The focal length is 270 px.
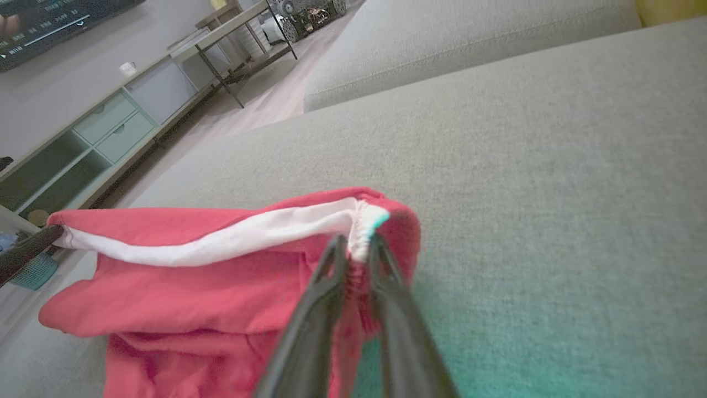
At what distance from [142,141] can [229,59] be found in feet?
4.309

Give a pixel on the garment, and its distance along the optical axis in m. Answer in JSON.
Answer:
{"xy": [221, 288], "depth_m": 0.142}

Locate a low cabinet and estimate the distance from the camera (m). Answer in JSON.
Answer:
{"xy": [111, 121], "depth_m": 1.709}

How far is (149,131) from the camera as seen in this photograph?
1.911 m

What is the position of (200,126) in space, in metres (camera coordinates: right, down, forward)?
(-1.215, -0.752, 2.131)

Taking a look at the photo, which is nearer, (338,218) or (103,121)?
(338,218)

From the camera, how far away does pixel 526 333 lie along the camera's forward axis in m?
0.100

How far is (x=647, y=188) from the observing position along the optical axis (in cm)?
11.2

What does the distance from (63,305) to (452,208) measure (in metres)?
0.279

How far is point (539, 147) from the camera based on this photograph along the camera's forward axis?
150 millimetres

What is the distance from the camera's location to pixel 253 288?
0.438 ft

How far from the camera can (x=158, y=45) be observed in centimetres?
227.2

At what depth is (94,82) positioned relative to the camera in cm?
186.9

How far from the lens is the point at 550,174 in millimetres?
136

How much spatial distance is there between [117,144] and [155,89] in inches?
20.68

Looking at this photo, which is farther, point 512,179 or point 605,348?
point 512,179

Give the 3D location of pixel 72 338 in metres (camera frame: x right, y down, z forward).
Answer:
(-0.271, 0.112, 0.247)

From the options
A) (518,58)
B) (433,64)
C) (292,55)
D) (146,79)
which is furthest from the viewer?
(292,55)

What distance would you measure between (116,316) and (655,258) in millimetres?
264
